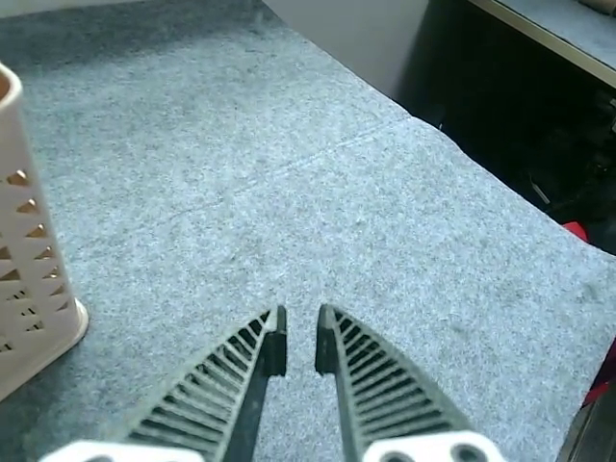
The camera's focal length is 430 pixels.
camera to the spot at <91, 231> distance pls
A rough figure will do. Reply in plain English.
Around 29 cm.
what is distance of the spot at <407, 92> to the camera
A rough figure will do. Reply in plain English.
It's roughly 119 cm from the lens.
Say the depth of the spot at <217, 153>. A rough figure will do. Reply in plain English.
It's roughly 37 cm from the lens.
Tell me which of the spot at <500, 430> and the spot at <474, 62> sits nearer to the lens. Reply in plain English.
The spot at <500, 430>, by the look of it.
